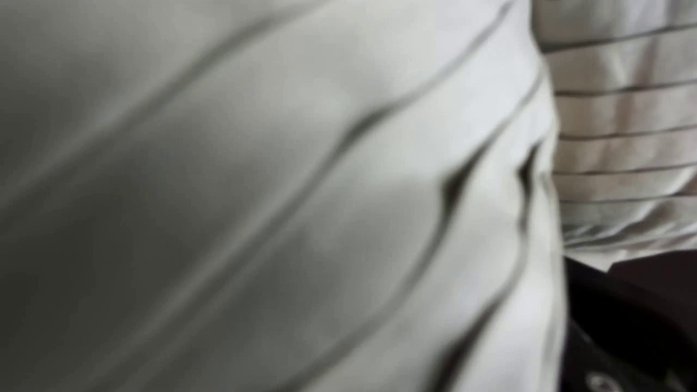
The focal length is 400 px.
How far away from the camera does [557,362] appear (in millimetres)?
76

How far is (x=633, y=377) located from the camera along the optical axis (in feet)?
0.246

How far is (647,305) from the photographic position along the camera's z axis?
0.101 metres
